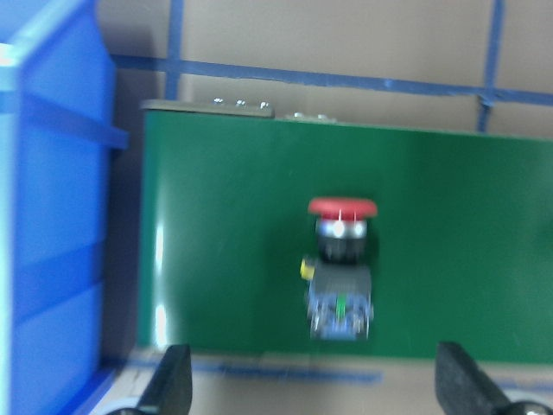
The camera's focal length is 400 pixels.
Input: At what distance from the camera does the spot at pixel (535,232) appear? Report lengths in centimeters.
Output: 25.1 cm.
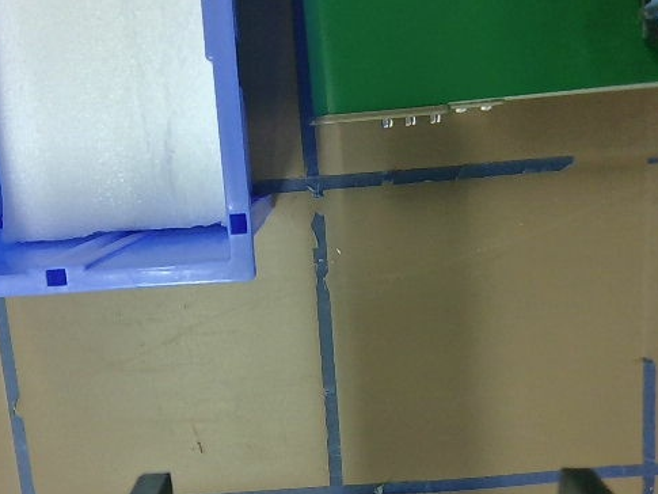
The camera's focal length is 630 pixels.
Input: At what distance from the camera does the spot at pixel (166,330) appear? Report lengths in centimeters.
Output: 46.7 cm.
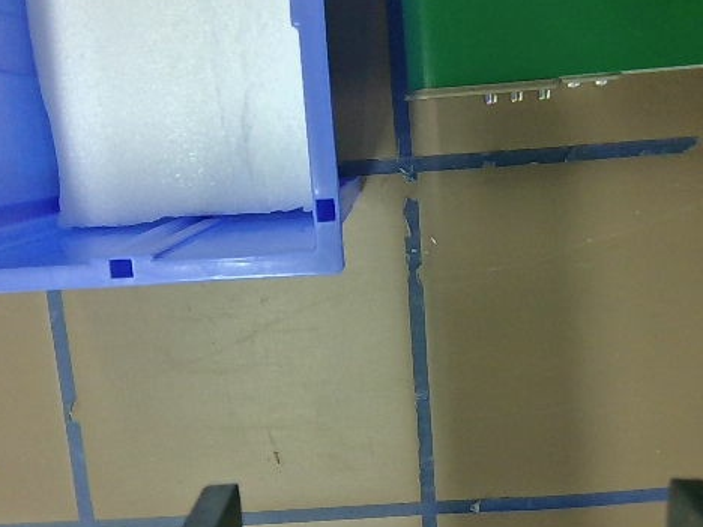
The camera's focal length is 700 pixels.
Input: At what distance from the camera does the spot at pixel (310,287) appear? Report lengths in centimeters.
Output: 46.6 cm.
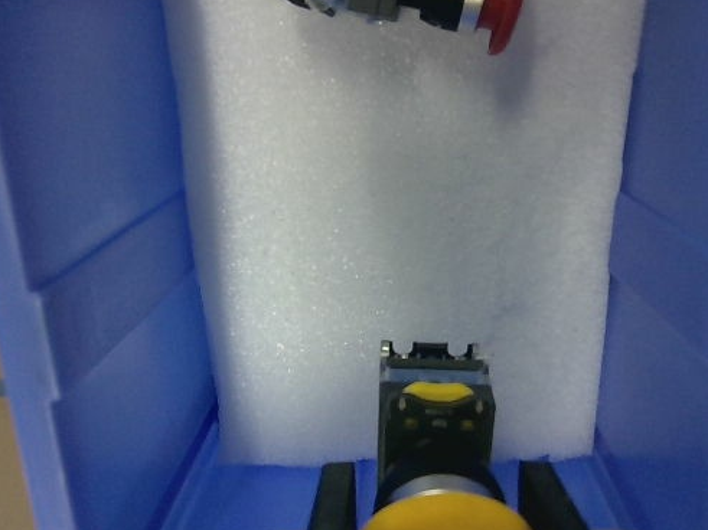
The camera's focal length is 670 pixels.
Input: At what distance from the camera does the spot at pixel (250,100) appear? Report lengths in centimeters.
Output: 25.2 cm.
